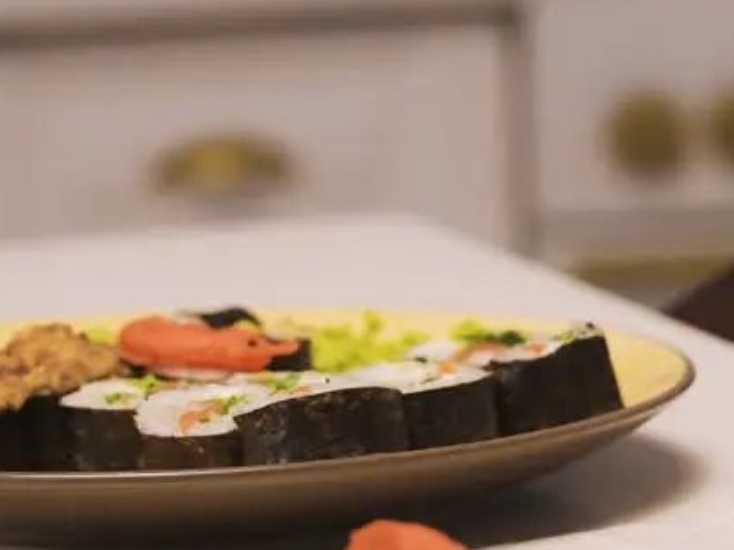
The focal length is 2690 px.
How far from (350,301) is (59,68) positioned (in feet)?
4.15

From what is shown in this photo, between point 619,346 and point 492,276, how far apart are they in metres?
0.30

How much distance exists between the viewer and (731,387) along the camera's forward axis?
101 centimetres

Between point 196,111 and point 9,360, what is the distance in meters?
1.61

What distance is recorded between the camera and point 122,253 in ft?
4.52

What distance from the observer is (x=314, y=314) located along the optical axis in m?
1.03

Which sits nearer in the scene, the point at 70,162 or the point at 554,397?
the point at 554,397

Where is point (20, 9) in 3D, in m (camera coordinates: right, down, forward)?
(-0.30, -0.23, 2.39)

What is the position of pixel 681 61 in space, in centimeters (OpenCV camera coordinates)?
(29, -19, 243)

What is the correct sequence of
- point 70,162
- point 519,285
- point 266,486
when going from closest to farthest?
point 266,486 < point 519,285 < point 70,162

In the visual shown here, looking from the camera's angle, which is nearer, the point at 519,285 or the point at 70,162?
the point at 519,285

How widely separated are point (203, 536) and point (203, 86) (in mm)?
1671

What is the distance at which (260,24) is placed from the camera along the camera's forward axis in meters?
2.43

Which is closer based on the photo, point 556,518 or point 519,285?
point 556,518

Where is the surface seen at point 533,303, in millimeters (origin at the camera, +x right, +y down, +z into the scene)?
(73, 13, 1175)

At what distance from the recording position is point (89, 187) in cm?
245

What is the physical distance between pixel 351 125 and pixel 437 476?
1.67 meters

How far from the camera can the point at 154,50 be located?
7.99 ft

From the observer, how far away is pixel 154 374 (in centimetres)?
88

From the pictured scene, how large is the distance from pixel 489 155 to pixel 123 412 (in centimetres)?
166

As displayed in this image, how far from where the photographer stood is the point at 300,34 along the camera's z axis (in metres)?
2.43

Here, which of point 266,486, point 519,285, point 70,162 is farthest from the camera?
point 70,162

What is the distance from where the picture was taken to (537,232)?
2467mm
